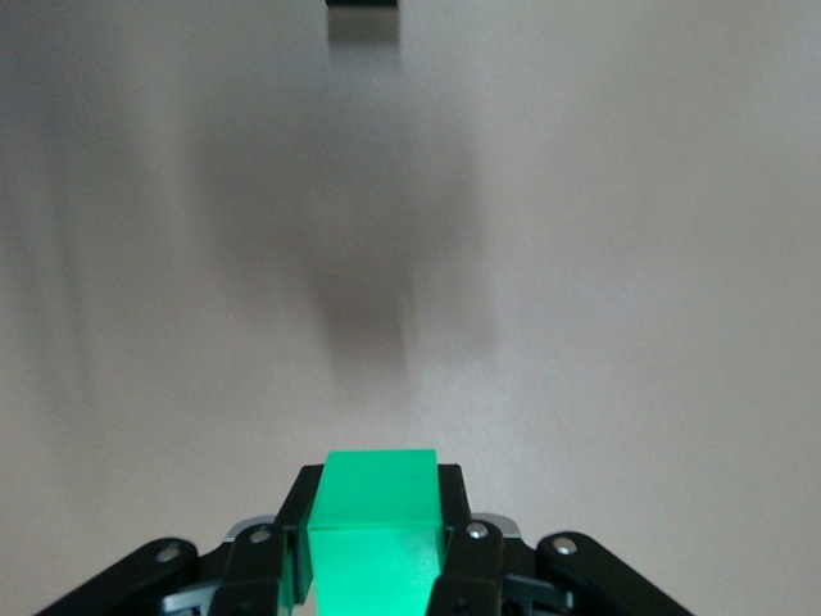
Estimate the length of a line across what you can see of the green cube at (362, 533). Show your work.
Real span ≈ 3.3 cm
Edge pixels: (308, 533), (441, 533)
Span in pixels = 441 − 308 = 133 px
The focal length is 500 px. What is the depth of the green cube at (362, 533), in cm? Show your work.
Distance = focal length × real span / span in pixels = 500 × 3.3 / 133 = 12.4 cm
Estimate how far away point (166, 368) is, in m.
0.253
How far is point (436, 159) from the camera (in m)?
0.243
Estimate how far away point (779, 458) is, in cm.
25.8
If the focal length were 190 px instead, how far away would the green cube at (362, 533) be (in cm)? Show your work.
Distance = focal length × real span / span in pixels = 190 × 3.3 / 133 = 4.7 cm
